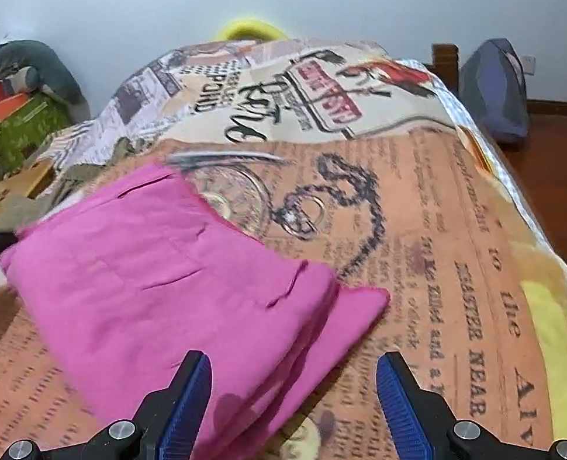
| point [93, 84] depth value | 155.0 cm |
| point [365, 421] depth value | 15.2 cm |
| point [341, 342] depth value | 18.2 cm |
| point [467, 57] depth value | 132.6 cm |
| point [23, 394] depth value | 14.0 cm |
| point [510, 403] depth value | 14.6 cm |
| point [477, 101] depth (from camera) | 120.4 cm |
